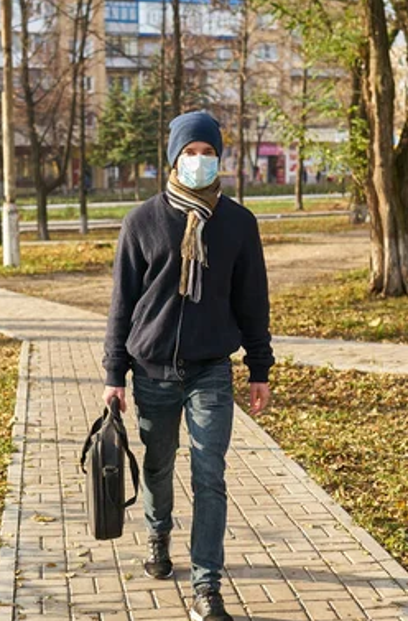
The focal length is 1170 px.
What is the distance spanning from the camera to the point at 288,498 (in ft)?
21.7

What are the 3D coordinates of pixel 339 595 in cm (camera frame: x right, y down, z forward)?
(57, 120, 505)

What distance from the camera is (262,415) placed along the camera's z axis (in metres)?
9.19

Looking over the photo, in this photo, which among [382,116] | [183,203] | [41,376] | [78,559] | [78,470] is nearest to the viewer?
[183,203]

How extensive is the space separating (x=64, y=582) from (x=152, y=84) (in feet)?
188

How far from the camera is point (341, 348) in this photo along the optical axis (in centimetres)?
1222

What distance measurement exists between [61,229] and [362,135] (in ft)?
72.9

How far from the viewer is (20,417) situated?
28.6 feet

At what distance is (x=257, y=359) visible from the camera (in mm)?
4870

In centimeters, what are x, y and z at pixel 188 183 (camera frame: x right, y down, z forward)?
(-6, -50, 458)

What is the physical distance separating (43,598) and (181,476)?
2.17 m

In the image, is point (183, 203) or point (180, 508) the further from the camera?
point (180, 508)

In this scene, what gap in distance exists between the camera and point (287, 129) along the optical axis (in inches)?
663

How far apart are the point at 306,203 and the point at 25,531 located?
49271mm

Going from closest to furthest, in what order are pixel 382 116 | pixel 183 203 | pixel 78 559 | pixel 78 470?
pixel 183 203
pixel 78 559
pixel 78 470
pixel 382 116

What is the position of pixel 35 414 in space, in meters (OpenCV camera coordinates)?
(-1.28, 0.78, 8.91)

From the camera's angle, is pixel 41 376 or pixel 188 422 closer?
pixel 188 422

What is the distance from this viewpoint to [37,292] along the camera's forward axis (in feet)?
61.0

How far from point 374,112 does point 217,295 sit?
36.1 feet

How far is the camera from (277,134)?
17260 mm

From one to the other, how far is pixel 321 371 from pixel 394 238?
536 cm

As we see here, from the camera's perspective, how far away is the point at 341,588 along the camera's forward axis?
16.8 feet

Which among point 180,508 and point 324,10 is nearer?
point 180,508
